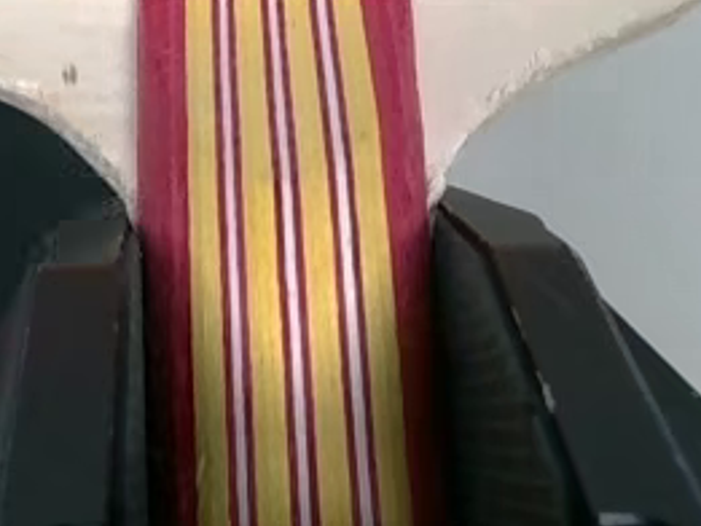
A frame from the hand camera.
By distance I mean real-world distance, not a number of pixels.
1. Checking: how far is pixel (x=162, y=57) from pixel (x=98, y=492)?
4 cm.
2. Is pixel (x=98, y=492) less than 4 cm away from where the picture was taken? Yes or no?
No.
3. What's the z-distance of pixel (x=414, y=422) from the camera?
8 cm.
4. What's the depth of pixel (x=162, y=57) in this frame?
9 cm.
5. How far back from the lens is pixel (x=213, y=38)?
9 cm.
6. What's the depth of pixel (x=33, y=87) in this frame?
10 cm.
